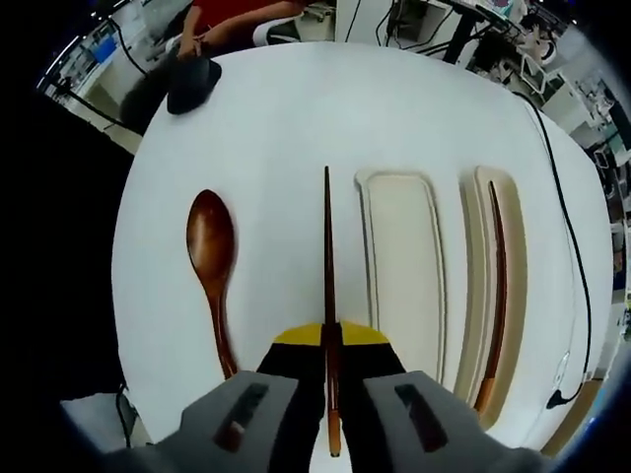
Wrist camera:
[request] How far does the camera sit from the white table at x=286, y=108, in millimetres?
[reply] 160 millimetres, roughly.
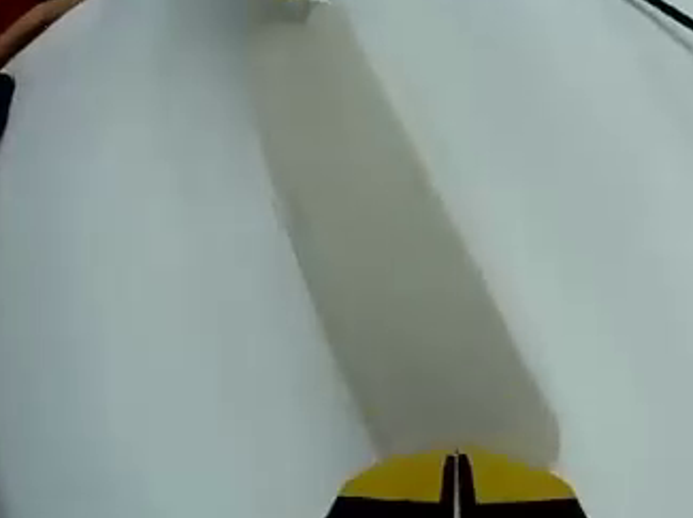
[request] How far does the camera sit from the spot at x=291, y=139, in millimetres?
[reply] 214 millimetres, roughly.
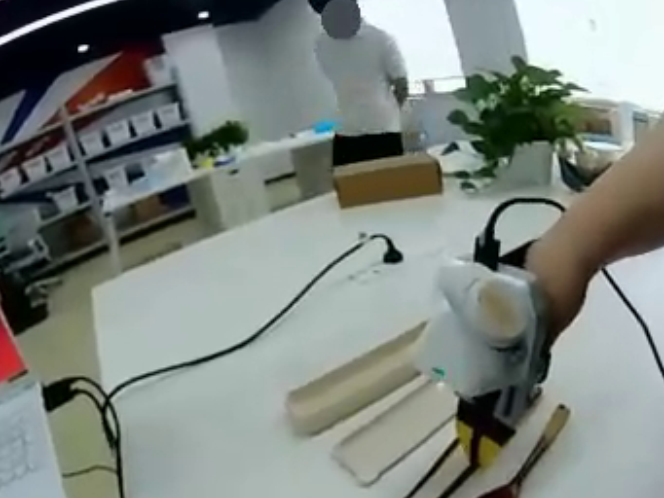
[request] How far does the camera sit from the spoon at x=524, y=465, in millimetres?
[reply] 293 millimetres, roughly.
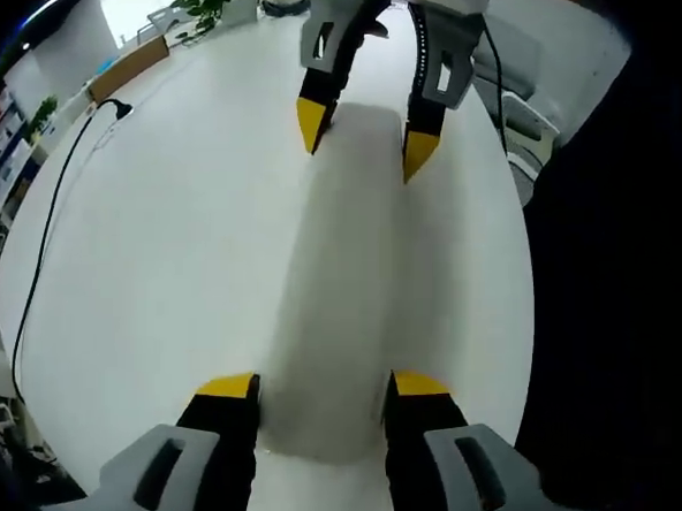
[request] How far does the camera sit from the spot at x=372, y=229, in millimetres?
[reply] 122 millimetres, roughly.
